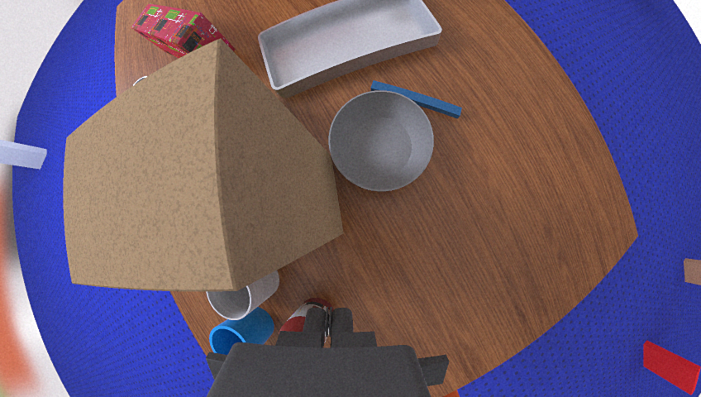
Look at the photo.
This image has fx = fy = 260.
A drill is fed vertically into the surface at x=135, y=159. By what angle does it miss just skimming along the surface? 90 degrees
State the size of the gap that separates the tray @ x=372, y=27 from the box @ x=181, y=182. 9 cm
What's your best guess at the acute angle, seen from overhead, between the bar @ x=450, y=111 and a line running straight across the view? 19 degrees
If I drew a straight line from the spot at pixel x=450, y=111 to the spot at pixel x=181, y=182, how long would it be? 27 cm
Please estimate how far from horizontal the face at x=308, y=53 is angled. 0 degrees
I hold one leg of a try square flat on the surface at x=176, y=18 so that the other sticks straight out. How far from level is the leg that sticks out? 90 degrees
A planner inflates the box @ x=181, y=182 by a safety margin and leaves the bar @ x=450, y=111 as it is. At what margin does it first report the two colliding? 9 cm
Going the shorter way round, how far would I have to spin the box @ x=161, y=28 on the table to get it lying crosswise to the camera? 31 degrees
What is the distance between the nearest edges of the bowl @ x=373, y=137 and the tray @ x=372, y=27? 5 cm
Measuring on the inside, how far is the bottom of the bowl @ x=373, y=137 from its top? 3 cm
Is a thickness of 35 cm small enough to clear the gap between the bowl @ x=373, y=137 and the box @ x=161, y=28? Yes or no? no
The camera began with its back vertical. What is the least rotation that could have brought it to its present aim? 83 degrees
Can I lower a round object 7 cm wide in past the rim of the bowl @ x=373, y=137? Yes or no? yes
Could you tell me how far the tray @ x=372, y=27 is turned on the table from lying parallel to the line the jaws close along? 20 degrees
